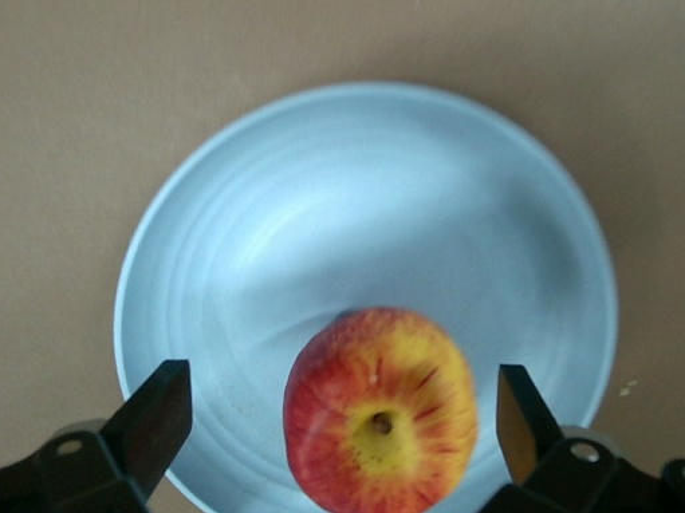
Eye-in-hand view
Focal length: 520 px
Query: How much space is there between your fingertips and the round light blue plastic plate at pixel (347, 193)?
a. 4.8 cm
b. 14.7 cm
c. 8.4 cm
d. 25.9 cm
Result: c. 8.4 cm
